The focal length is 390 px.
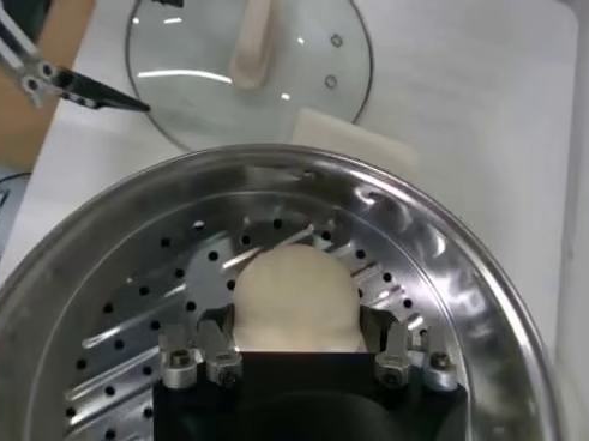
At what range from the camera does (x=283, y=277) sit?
0.231 m

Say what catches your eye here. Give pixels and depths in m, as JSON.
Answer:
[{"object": "bun", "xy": [294, 300], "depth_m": 0.228}]

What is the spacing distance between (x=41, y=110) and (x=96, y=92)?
1053 millimetres

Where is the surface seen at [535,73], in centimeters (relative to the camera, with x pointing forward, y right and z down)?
(51.2, 30.7, -18.7)

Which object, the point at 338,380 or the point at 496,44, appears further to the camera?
the point at 496,44

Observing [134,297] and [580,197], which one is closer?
[134,297]

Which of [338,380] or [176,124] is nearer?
[338,380]

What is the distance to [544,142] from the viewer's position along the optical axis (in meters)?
0.494

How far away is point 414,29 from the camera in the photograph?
49.4 cm

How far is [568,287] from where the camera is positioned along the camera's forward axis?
45.6 cm

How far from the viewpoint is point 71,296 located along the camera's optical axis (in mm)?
225

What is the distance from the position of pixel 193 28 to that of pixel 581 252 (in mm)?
510

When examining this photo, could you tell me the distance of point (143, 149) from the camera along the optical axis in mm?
418

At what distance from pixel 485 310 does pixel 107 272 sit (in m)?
0.232

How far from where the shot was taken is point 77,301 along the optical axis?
0.224m

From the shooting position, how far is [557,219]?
0.477 metres

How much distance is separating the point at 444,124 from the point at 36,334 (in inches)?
17.85

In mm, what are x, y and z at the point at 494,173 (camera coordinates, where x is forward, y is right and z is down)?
(475, 237, -56)
